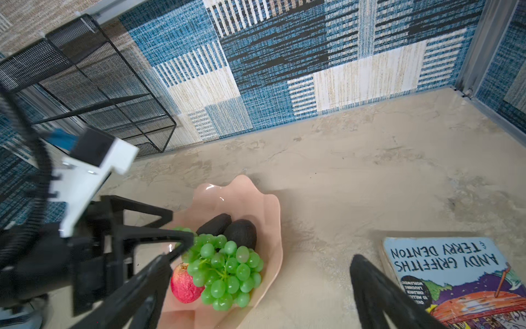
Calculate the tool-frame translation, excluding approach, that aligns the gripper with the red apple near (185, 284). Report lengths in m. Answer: Left: 0.111m and down: 0.193m
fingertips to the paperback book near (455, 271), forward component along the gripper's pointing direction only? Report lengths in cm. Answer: 8.0cm
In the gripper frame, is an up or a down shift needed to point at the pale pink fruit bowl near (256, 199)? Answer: Down
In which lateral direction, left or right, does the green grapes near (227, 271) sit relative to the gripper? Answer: Left
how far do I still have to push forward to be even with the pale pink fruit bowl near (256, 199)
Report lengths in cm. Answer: 23.8cm
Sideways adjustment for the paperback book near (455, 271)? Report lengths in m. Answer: Right: 0.239m
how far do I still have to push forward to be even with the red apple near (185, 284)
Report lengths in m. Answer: 0.111m
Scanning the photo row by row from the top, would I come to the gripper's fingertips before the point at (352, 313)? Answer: Yes
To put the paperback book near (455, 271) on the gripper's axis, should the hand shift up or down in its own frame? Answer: Down
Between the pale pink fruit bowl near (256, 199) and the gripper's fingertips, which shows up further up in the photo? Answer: The pale pink fruit bowl near (256, 199)
